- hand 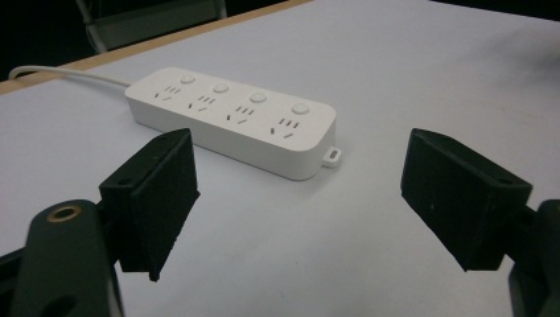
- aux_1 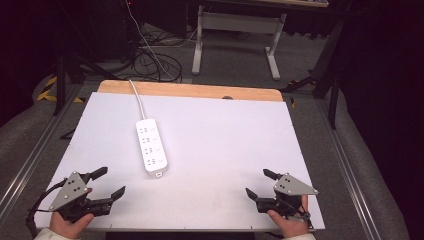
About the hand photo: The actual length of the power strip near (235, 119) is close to 20.6 cm.
